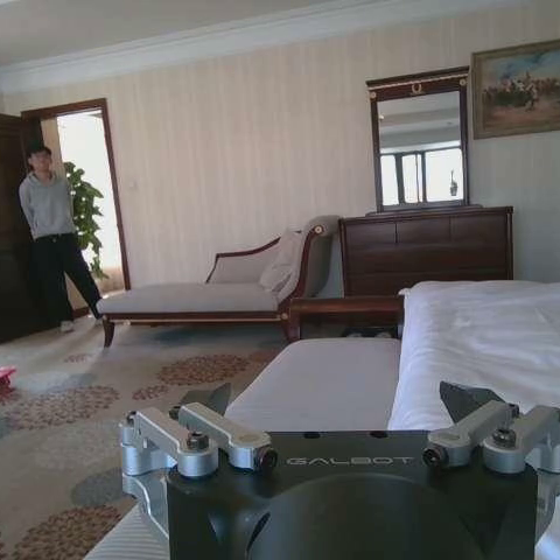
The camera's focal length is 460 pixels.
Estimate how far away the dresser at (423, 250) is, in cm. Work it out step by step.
Real size ≈ 112.7 cm
Edge pixels: (343, 257), (511, 243)
Apparent size = sqrt((511 - 343)^2 + (257 - 243)^2) = 169 px
Distance = focal length * real size / apparent size = 460 * 112.7 / 169 = 306.8 cm
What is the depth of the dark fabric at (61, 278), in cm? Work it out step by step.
Real size ≈ 43.1 cm
Edge pixels: (42, 283), (89, 271)
Apparent size = sqrt((89 - 42)^2 + (283 - 271)^2) = 49 px
Distance = focal length * real size / apparent size = 460 * 43.1 / 49 = 404.6 cm
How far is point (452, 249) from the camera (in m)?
3.121
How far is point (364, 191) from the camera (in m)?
3.674
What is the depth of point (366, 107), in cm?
356.2
